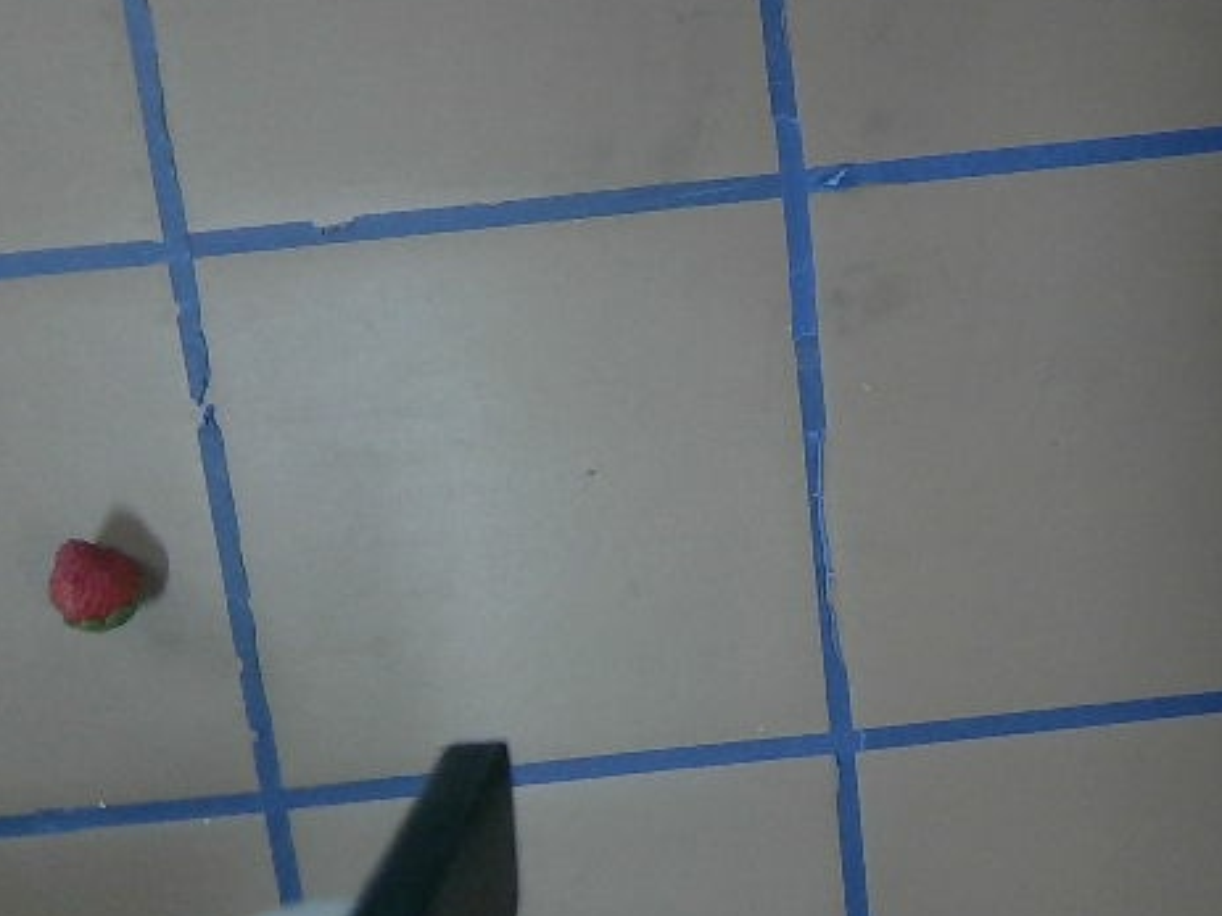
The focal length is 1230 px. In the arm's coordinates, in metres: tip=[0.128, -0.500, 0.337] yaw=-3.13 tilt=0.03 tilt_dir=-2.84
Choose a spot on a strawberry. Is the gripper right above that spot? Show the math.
Strawberry: at (98, 584)
Going straight down, the gripper lands at: (801, 385)
Gap right in the picture ≈ -0.277 m
Gap up in the picture ≈ -0.068 m
Picture right, in the arm's axes = (cos(yaw), sin(yaw)) = (cos(-3.13), sin(-3.13)) = (-1.000, -0.012)
Picture up, in the arm's axes = (-sin(yaw), cos(yaw)) = (0.012, -1.000)
Move = gap right × picture right + gap up × picture up = -0.277 × (-1.000, -0.012) + (-0.068) × (0.012, -1.000) = (0.276, 0.071) m
New position = tip + move = (0.128, -0.500) + (0.276, 0.071) = (0.404, -0.429) m
Distance to move = √(0.276² + 0.071²) = 0.285 m
Lined up (within 0.02 m)? 0.285 ≥ 0.02, so no
